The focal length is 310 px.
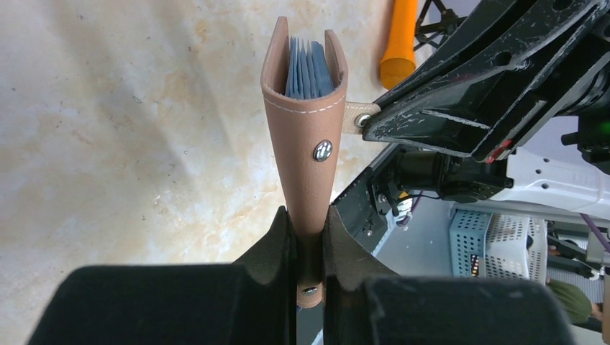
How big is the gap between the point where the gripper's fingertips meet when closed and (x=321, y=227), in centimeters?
4.1

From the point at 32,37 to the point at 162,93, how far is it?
6.7 centimetres

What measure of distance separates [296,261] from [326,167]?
4.3cm

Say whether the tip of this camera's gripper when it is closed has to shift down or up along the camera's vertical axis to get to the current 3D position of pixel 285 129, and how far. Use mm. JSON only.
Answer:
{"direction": "up", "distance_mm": 31}

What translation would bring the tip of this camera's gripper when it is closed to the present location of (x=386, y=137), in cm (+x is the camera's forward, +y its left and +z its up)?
(3.6, -4.6, 4.0)

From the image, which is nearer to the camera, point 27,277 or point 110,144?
point 27,277

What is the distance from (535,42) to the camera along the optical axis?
15.2cm

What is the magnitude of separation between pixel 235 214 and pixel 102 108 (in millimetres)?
124

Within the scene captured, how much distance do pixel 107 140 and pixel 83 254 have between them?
0.218 ft

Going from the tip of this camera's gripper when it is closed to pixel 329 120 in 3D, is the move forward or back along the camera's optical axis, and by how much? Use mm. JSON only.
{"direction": "back", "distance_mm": 67}

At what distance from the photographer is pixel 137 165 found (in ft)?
0.64

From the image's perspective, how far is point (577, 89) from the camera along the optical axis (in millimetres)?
172

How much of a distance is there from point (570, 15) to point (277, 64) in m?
0.15

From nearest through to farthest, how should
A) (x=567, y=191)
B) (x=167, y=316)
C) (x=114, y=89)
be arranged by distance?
(x=167, y=316) → (x=114, y=89) → (x=567, y=191)

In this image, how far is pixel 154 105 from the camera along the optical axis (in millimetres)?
201

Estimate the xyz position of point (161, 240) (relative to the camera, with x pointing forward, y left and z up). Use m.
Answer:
(0.211, 0.102, -0.046)

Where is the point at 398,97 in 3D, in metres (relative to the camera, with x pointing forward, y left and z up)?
(0.178, -0.050, 0.043)

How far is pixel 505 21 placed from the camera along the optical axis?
16.8cm

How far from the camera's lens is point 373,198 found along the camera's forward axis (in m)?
0.44

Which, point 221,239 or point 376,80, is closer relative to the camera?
point 221,239

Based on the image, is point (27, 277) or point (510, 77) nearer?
point (27, 277)

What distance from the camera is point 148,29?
0.642 feet

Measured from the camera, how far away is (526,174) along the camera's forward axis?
390mm

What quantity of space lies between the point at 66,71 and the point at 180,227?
0.12m

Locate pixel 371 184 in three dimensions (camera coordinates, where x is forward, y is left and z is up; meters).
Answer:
(0.430, -0.085, -0.016)

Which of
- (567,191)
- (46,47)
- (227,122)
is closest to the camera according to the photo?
(46,47)

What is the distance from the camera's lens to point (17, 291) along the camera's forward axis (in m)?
0.03
